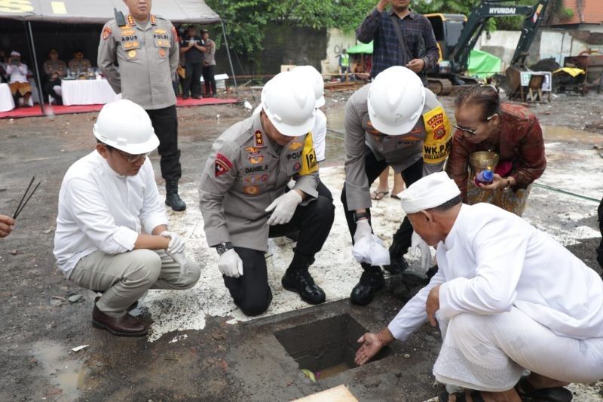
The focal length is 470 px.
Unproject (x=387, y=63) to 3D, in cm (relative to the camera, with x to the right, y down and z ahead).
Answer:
(81, -129, 442)

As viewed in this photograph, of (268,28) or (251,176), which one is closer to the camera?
(251,176)

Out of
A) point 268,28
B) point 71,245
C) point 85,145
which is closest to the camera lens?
point 71,245

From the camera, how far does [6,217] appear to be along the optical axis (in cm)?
240

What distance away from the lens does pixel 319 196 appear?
3.11 meters

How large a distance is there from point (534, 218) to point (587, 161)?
8.80 ft

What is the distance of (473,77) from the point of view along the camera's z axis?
50.3ft

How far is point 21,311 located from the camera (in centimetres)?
283

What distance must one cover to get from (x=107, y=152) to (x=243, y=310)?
1.17 m

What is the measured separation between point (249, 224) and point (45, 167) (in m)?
4.50

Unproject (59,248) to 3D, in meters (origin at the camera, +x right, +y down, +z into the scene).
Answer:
(-1.31, 0.26, 2.53)

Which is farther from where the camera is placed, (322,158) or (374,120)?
(322,158)

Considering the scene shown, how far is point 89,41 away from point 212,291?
1336cm

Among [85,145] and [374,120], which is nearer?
[374,120]

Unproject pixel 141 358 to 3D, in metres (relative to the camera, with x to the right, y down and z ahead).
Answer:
(-0.83, 0.81, 2.41)

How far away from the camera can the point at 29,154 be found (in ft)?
22.9

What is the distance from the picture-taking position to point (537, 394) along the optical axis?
6.57ft

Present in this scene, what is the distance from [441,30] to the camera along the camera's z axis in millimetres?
14383

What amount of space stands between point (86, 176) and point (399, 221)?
105 inches

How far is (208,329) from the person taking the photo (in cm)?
265

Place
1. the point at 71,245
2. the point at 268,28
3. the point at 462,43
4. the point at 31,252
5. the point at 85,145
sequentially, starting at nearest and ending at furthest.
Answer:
the point at 71,245 < the point at 31,252 < the point at 85,145 < the point at 462,43 < the point at 268,28

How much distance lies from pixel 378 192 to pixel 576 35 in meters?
20.9

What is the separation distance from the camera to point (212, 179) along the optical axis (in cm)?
270
